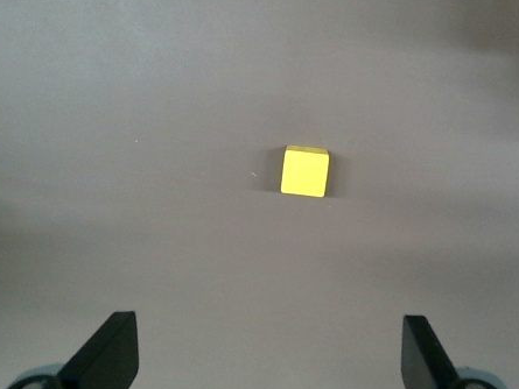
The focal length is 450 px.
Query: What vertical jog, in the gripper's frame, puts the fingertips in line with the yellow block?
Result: 1.8 cm up
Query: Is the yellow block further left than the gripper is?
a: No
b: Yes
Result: a
